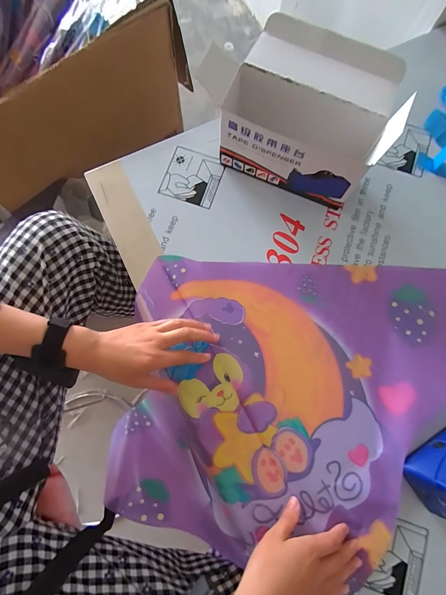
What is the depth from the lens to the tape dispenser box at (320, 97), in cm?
42.0
